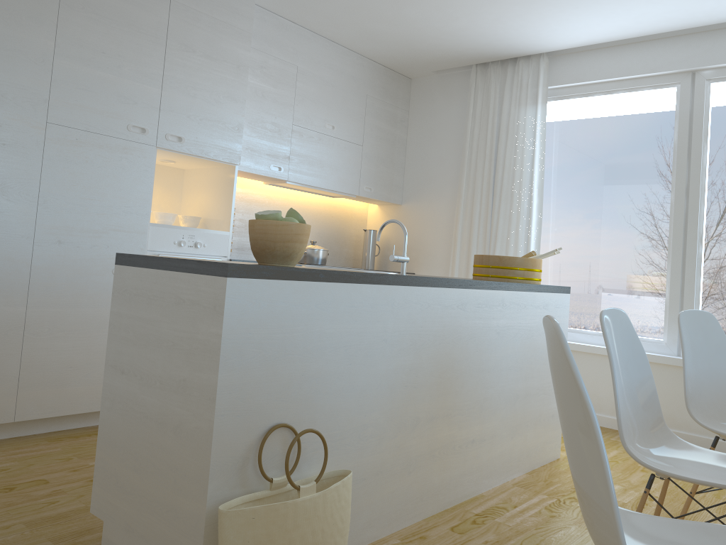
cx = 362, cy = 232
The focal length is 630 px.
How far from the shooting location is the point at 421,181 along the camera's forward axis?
5.53m

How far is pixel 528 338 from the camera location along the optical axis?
3141mm

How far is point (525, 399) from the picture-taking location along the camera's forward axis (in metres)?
3.13

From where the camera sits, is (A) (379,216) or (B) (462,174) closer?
(B) (462,174)

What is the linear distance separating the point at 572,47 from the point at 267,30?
7.30ft

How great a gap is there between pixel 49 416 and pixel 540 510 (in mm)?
2371

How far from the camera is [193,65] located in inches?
146

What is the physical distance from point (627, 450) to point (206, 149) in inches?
112

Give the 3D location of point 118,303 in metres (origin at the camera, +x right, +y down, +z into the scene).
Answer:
(-0.80, 0.23, 2.05)

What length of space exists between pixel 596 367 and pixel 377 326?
2.78 metres

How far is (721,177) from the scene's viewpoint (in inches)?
162

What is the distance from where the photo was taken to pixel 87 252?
3.25 m

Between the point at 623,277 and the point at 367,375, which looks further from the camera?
the point at 623,277

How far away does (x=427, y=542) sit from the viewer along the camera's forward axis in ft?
7.41

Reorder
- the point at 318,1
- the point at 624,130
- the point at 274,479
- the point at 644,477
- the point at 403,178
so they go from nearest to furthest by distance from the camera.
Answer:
the point at 274,479
the point at 644,477
the point at 318,1
the point at 624,130
the point at 403,178

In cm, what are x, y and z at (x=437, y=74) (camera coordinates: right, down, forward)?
(65, -139, 552)

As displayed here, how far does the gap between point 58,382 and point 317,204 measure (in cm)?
268

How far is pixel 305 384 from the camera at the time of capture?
1.95 m

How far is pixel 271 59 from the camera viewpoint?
4.43 meters

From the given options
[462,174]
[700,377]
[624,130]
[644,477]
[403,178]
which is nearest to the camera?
[700,377]

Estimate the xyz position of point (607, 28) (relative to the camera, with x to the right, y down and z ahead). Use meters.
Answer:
(1.65, -1.38, 4.23)

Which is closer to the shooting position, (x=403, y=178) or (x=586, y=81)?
(x=586, y=81)

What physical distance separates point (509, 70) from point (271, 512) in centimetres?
415
